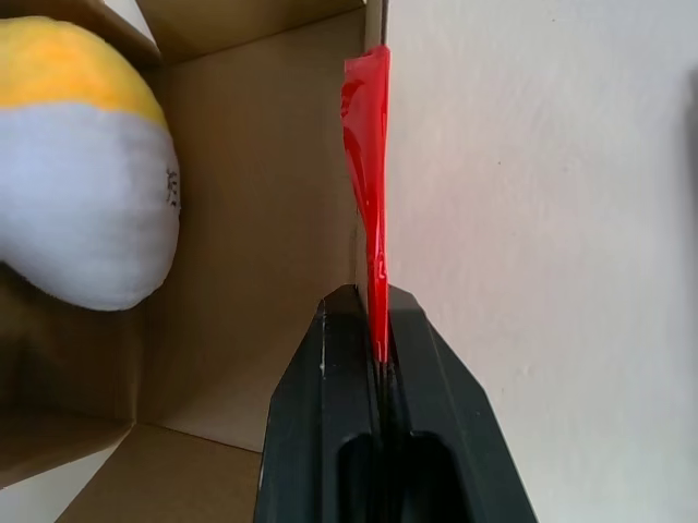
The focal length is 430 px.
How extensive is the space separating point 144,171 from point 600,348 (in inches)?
5.95

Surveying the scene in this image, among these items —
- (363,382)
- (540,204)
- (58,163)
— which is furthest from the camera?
(540,204)

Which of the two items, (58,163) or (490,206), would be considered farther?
(490,206)

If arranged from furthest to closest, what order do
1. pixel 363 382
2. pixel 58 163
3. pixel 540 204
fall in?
pixel 540 204
pixel 58 163
pixel 363 382

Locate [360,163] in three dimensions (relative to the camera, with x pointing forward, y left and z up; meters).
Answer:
(0.069, -0.003, 0.016)

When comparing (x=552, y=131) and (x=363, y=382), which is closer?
(x=363, y=382)

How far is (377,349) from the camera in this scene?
6.6 cm

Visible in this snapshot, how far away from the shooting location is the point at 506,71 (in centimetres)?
15.3

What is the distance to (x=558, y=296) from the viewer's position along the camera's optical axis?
13.9 cm

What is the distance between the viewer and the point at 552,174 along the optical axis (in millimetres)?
146

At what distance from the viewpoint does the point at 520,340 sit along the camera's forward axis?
139 millimetres

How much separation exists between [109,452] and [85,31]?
138mm

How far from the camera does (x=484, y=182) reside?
149 millimetres

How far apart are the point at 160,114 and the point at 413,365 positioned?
0.125m

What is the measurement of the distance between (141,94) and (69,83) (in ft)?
0.073

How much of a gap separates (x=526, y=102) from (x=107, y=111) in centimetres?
13.6

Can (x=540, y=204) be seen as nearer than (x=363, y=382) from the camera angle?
No

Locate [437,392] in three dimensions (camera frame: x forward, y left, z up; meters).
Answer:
(0.061, -0.013, -0.019)

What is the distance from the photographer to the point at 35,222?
0.113 metres

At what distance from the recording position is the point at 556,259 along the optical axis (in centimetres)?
14.1

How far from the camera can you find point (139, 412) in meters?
0.154

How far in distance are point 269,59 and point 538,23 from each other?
0.097 meters

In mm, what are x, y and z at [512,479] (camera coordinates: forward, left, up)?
(54, -22, -28)
